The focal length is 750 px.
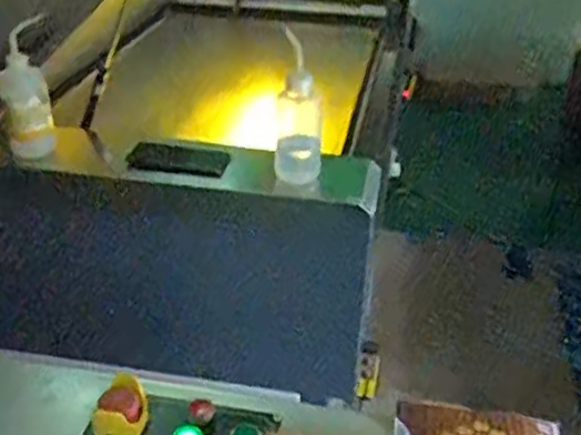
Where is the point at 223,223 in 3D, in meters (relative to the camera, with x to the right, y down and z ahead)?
(-0.113, 0.010, 1.265)

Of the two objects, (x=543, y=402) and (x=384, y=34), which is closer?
(x=543, y=402)

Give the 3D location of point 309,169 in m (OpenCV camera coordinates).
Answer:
(0.030, -0.075, 1.169)

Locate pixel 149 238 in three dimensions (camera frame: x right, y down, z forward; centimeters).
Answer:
(-25.2, 3.7, 133.8)

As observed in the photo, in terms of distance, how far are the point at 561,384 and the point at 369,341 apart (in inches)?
34.36

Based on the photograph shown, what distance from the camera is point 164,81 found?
1969mm

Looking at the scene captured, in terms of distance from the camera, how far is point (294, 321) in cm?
136.1

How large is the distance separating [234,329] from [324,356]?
17.5 centimetres

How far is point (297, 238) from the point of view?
48.49 inches

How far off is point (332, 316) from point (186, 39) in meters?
0.970

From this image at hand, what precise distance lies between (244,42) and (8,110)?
2.746 feet

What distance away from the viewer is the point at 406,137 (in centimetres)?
284.0

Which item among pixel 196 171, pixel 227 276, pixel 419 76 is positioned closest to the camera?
pixel 196 171

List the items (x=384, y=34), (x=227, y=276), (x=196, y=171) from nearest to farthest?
(x=196, y=171)
(x=227, y=276)
(x=384, y=34)

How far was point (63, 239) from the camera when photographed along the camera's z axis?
137.6 cm

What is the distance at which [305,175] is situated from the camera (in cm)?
116.9

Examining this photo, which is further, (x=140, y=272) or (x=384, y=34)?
(x=384, y=34)

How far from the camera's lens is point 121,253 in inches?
54.11

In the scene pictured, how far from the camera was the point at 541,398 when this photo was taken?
2039 millimetres

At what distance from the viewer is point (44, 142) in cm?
125.8

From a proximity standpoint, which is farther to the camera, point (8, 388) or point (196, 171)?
point (8, 388)

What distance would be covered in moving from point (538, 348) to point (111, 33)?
134.4cm

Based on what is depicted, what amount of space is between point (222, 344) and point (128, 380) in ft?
2.279
